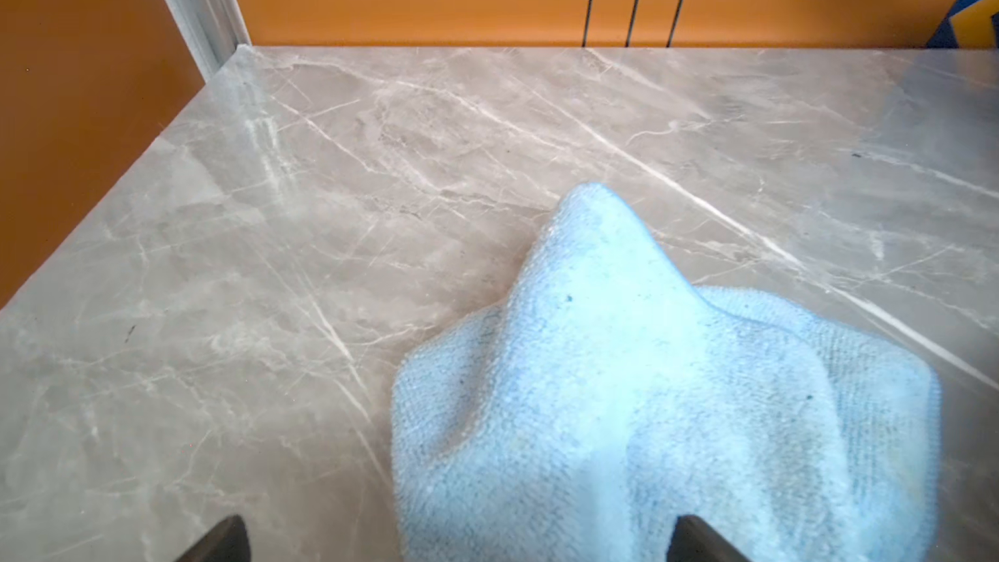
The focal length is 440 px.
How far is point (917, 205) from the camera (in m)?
0.229
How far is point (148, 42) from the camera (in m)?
0.355
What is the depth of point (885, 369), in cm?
16.6
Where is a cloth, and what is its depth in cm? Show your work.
Position in the image: (629, 416)
Edge pixels: (391, 437), (941, 437)
Span in the image = 941 − 391 = 550 px
True span ≈ 19.2 cm
Distance = focal length × true span ÷ span in the image = 440 × 19.2 ÷ 550 = 15.4 cm
